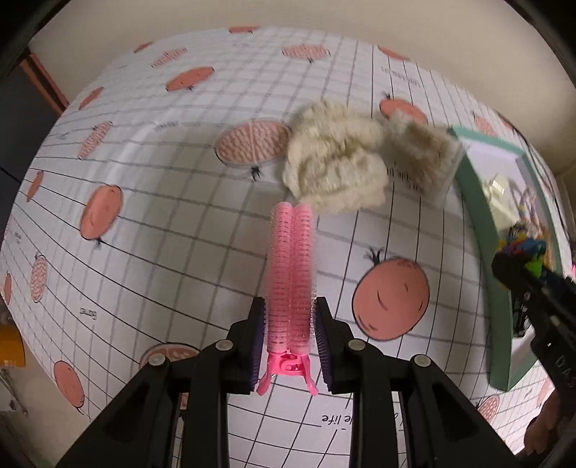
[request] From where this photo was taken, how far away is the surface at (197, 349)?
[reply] 5.5 inches
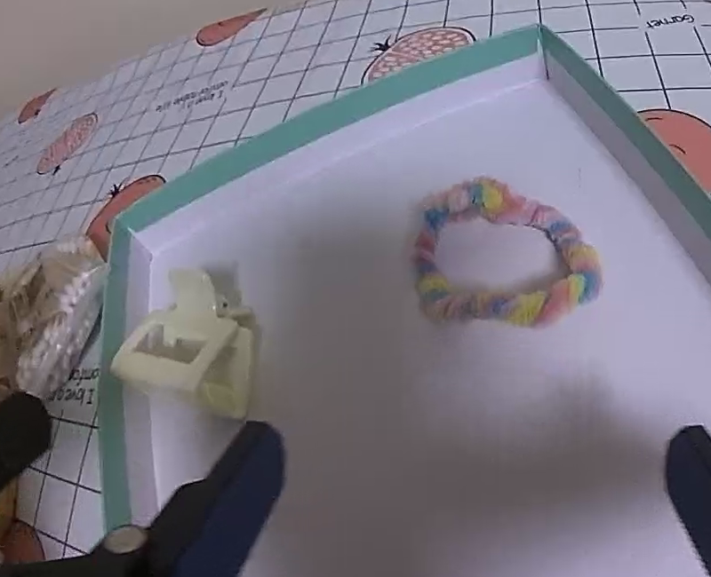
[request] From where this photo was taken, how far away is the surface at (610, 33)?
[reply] 9.8 inches
